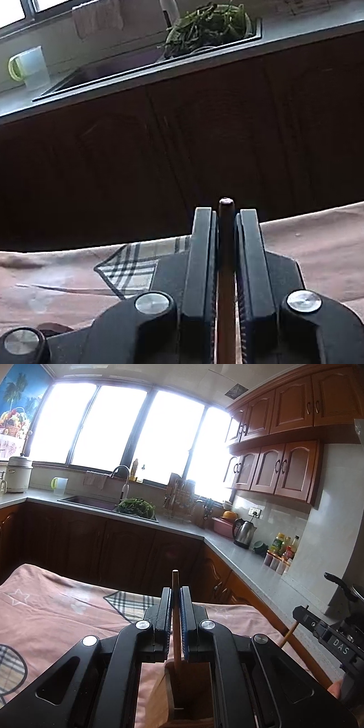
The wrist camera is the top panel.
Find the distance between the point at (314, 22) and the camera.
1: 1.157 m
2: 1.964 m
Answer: 1
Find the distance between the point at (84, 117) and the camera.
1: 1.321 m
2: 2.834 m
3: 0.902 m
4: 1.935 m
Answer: 1
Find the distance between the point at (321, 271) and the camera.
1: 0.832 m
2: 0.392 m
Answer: 2
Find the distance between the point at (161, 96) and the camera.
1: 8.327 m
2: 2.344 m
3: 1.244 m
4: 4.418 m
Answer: 3
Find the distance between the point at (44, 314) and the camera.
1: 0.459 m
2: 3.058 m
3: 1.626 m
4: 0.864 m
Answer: 1
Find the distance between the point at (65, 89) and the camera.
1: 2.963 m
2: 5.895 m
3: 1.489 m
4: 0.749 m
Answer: 3
